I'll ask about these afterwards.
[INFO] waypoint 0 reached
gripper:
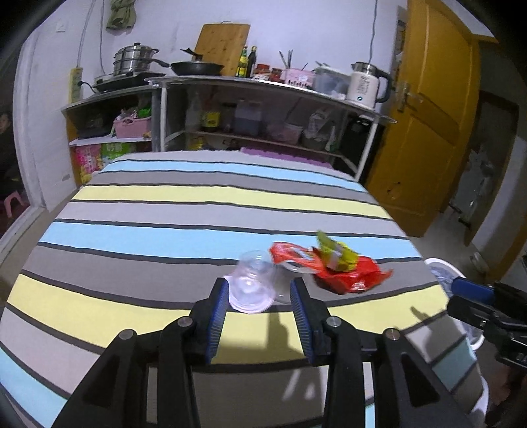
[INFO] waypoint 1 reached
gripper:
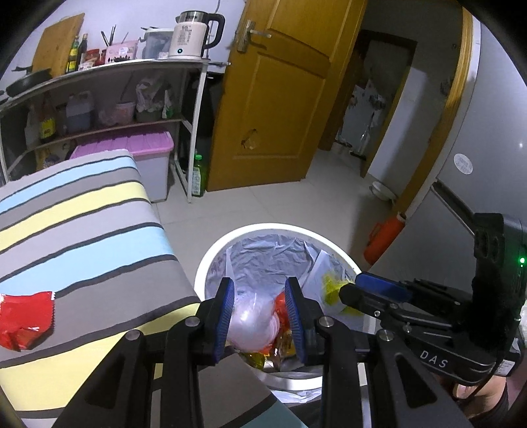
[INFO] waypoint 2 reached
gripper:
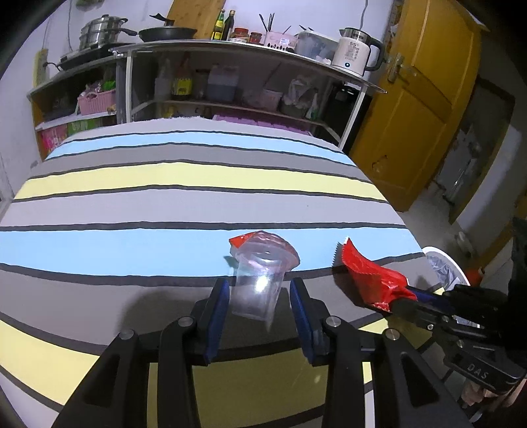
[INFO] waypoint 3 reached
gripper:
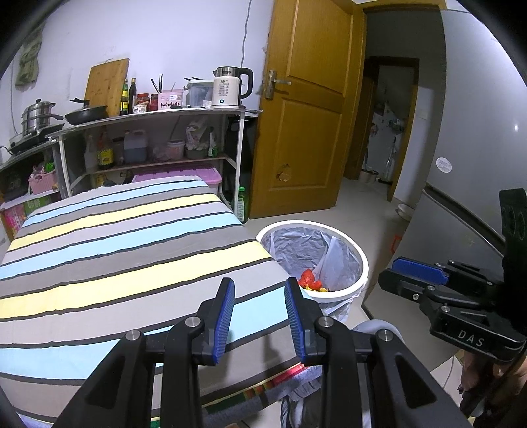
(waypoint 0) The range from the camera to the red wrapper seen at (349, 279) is 182 millimetres.
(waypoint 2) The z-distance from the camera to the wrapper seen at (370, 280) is 135 millimetres.
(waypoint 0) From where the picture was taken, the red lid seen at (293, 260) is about 148 millimetres away.
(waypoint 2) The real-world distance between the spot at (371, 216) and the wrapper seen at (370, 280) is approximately 134 millimetres.
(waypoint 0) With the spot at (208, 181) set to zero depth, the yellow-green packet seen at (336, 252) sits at -132 millimetres.
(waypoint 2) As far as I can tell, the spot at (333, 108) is 988 millimetres from the camera.
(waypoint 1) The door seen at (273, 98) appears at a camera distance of 947 millimetres.
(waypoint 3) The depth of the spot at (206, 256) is 293 millimetres.
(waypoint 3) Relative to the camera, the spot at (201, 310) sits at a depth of 88 millimetres.
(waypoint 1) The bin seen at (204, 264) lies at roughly 234 millimetres from the camera.
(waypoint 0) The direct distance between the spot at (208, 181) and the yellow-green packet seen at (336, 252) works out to 232 millimetres.
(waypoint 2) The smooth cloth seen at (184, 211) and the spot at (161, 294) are 81 millimetres apart.
